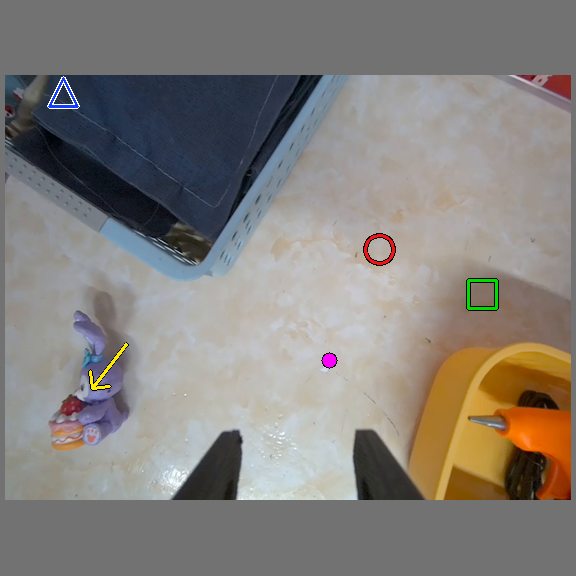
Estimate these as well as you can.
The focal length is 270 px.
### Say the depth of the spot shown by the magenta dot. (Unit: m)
Around 0.243 metres

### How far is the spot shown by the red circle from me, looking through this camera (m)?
Around 0.251 metres

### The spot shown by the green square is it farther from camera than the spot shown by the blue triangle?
Yep

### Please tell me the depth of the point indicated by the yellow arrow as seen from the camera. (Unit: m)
Around 0.204 metres

